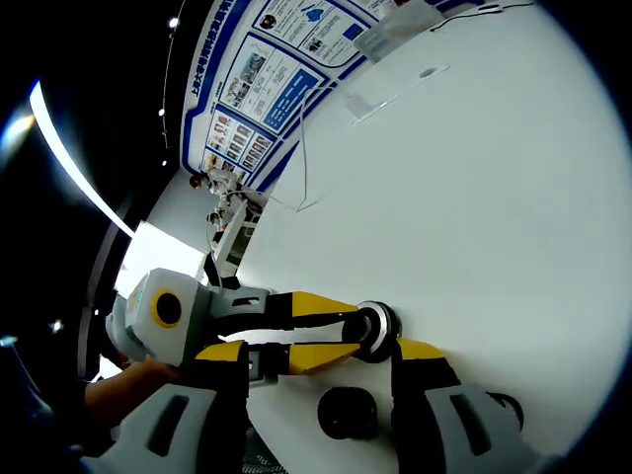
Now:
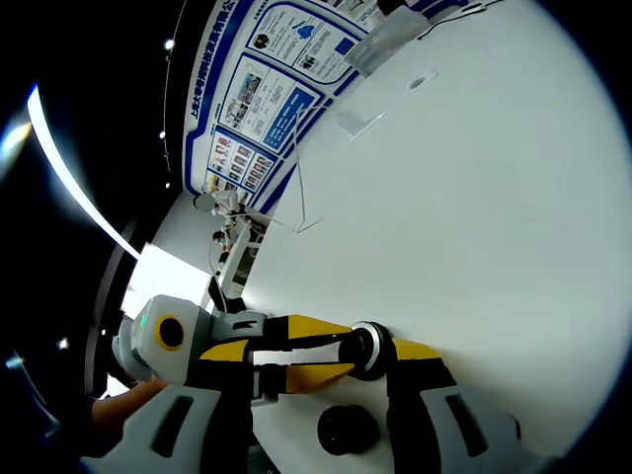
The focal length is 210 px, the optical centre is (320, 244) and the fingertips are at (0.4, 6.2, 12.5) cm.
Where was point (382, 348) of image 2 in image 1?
[389, 329]
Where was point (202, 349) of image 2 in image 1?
[199, 328]
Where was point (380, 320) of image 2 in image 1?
[386, 301]
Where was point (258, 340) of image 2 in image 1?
[259, 317]
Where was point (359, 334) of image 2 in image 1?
[365, 313]
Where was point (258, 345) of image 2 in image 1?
[259, 323]
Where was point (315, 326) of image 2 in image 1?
[320, 304]
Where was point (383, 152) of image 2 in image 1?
[390, 136]
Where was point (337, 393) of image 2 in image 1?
[339, 374]
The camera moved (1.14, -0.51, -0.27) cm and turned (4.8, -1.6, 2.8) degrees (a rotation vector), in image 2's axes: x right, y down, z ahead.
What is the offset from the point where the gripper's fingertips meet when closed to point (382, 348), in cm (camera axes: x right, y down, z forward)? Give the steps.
Match in image 1: (389, 329)
Lens distortion: large, but it mostly cancels out here
Without the rotation = (389, 329) rotated by (-4.8, 1.6, -2.8) degrees = (403, 347)
Shift in x = 403 - 382 = 21 px
Pixels from centre = 403 - 320 = 83 px
Depth = (focal length * move right - pixels from centre * move ahead) / shift = (210 * 1.14 - 83 * (-0.27)) / 21 = (239.4 - (-22.41)) / 21 = 261.81 / 21 = 12.5 cm
Right of the camera ≈ 4.2 cm
Down from the camera ≈ 7.1 cm
From the fingertips = (right, down, depth) - fingertips = (4.2, 7.1, 12.5) - (0.4, 6.2, 12.5) = (3.8, 0.9, 0.0) cm
Between the fingers? maybe
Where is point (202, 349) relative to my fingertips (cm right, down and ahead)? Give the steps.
Match in image 1: (199, 328)
Lens distortion: too large to triangulate
Depth by eye ≈ 14.7 cm
Right of the camera ≈ -10.3 cm
Down from the camera ≈ 9.2 cm
From the fingertips = (right, down, depth) - fingertips = (-10.3, 9.2, 14.7) - (0.4, 6.2, 12.5) = (-10.7, 3.0, 2.2) cm
Between the fingers? no
